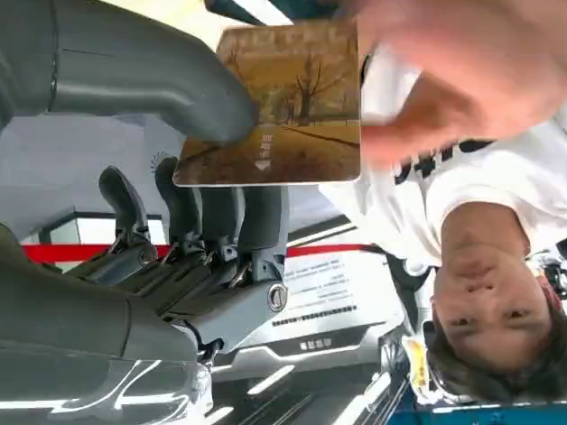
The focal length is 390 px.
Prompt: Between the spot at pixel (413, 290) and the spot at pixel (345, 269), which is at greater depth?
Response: the spot at pixel (345, 269)

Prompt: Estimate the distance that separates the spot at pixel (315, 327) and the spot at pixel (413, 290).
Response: 550 cm

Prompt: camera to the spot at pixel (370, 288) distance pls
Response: 651 cm

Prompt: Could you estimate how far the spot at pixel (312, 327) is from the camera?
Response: 687 cm

